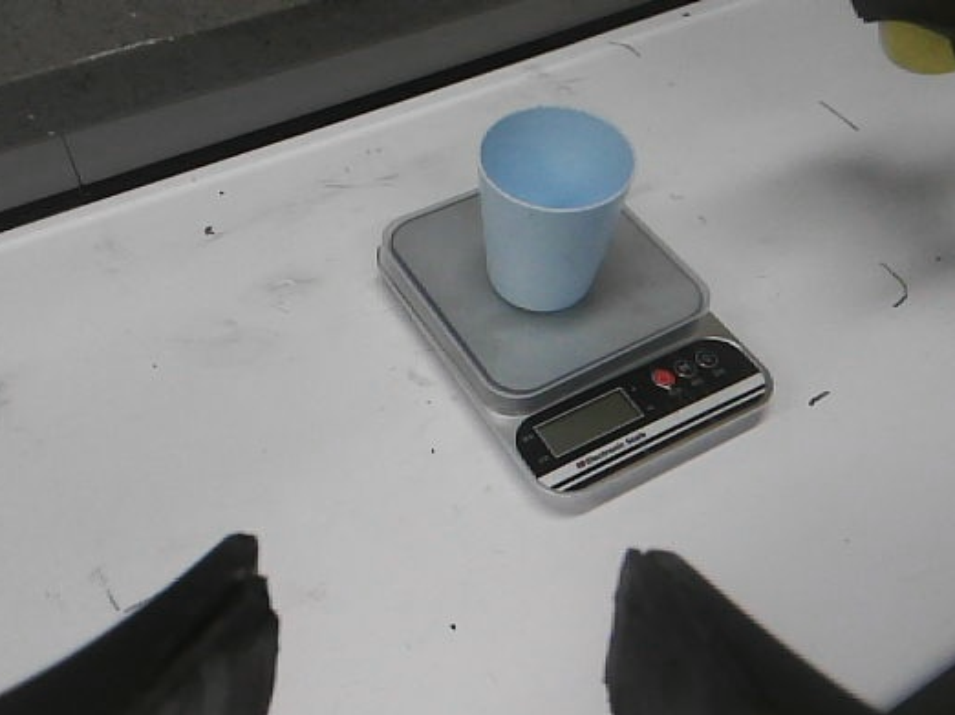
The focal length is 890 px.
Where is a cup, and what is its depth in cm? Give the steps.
Location: (557, 165)
Opposite edges: (557, 108), (557, 309)
Span in pixels = 309 − 108 = 201 px
Physical span ≈ 10.0 cm
Depth = focal length × physical span / span in pixels = 890 × 10.0 / 201 = 44.3 cm
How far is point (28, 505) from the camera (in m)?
0.44
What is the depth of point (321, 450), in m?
0.47
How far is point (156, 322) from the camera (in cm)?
51.7
